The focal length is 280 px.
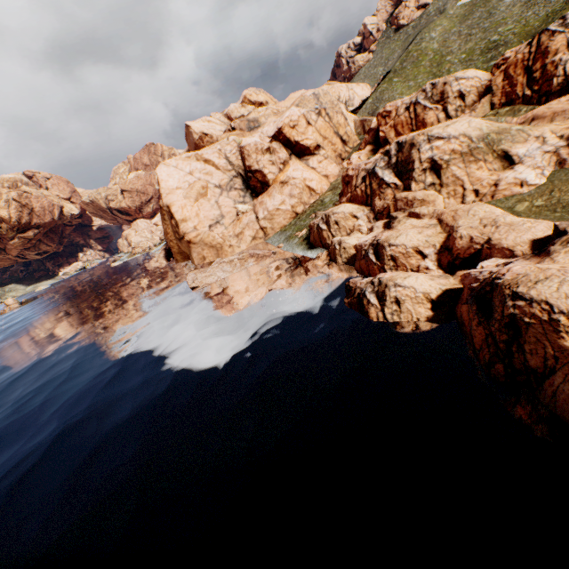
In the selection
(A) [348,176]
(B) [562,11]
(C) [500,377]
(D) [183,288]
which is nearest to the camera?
(C) [500,377]

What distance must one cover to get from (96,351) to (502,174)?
4109cm

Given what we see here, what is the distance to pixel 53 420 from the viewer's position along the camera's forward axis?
20.4 meters

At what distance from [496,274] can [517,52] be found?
46.2 m

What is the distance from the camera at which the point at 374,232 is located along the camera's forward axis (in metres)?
28.0

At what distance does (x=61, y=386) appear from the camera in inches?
984

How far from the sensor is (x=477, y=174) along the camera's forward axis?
24.0m

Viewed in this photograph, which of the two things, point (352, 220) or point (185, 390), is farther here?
point (352, 220)

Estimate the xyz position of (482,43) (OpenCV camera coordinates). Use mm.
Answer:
(43044, -52524, 61906)

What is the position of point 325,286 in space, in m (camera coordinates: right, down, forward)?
(3.73, 0.20, 25.69)

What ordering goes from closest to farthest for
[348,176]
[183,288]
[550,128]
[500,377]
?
[500,377] < [550,128] < [348,176] < [183,288]

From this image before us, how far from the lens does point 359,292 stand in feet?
65.7

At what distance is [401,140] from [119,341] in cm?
3576

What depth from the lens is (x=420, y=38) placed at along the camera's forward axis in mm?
75812

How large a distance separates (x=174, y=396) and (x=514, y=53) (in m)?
58.7

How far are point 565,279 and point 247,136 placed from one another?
6560 centimetres

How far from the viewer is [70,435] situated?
18047 millimetres

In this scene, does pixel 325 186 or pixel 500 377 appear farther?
pixel 325 186

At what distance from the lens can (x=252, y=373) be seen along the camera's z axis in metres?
17.6

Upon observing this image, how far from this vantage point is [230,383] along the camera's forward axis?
57.3ft

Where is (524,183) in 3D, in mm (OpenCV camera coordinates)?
(18412, -7726, 21781)

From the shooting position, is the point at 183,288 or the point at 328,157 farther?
the point at 328,157

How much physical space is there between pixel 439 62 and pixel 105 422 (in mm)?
92140
